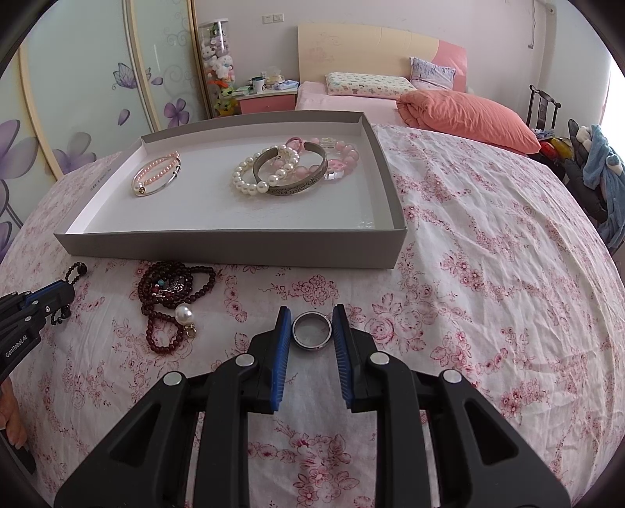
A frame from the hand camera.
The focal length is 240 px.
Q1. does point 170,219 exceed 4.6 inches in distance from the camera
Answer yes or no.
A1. Yes

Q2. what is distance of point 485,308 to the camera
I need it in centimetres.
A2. 12.4 centimetres

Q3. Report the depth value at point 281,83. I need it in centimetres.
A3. 157.2 centimetres

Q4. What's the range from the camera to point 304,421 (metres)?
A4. 0.094 metres

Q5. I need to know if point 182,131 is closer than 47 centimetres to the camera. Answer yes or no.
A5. Yes

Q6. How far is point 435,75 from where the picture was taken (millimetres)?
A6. 1362 millimetres

